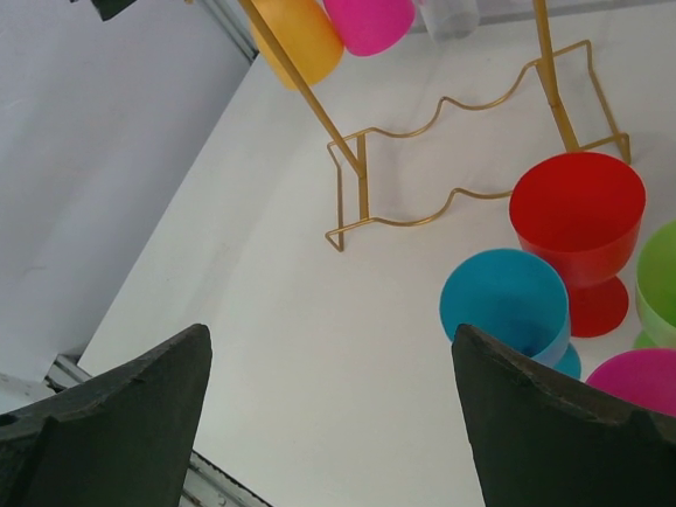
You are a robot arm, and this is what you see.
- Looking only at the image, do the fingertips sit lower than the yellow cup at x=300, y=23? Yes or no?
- yes
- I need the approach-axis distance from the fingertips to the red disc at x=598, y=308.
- roughly 162 millimetres
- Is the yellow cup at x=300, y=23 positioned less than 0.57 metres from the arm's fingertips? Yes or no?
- yes
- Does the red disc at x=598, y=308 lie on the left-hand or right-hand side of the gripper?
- right
